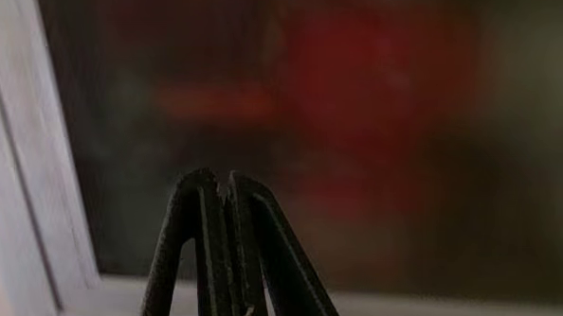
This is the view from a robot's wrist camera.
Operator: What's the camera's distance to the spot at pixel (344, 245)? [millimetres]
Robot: about 359 millimetres
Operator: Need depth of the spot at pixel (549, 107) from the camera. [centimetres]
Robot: about 31.4 centimetres
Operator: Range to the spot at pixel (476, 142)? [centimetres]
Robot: about 32.4 centimetres
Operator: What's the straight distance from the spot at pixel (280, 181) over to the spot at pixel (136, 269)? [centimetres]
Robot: about 10.9 centimetres
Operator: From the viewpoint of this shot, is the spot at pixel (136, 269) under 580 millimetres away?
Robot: yes
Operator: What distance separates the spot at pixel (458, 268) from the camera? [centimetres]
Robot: about 36.3 centimetres
